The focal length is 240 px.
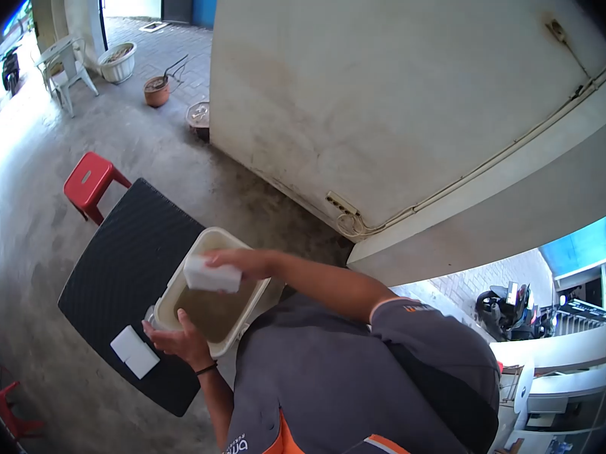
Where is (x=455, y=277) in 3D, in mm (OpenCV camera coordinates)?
(1918, 627, 2448)

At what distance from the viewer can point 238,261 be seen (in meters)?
0.377

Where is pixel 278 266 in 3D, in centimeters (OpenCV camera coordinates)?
(-4.3, 6.9, 40.6)

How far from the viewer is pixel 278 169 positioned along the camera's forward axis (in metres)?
1.492

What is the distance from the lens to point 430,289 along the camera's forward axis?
205.8 centimetres

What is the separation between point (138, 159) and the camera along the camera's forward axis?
1.474 meters

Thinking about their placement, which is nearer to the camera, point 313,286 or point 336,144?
point 313,286

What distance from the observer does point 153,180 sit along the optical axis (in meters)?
1.430

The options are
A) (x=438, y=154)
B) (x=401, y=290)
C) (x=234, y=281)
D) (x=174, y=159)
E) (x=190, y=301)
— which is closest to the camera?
(x=234, y=281)

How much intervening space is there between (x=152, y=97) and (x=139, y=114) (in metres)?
0.264

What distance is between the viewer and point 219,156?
5.543 ft

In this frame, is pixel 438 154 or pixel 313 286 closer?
pixel 313 286

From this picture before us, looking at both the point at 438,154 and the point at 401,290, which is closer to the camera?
the point at 438,154

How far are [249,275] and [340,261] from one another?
4.202ft

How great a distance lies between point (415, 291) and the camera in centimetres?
193.5

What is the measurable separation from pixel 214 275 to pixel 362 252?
4.135 feet

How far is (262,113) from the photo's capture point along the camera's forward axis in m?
1.140

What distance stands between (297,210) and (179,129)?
1.210 m

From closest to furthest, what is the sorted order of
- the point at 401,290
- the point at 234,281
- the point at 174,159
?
1. the point at 234,281
2. the point at 174,159
3. the point at 401,290

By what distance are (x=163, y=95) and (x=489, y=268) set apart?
15.754 ft

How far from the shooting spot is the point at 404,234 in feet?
3.552

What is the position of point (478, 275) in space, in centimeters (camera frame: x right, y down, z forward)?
(261.0, 70.9, 269.8)

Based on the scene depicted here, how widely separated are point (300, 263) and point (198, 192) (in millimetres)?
1356
